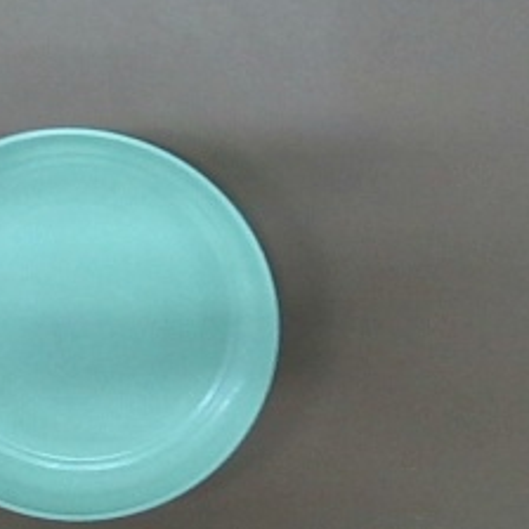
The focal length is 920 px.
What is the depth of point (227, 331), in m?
0.46
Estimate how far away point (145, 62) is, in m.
0.44
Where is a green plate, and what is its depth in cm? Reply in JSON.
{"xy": [74, 298], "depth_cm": 46.1}
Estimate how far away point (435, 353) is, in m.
0.47
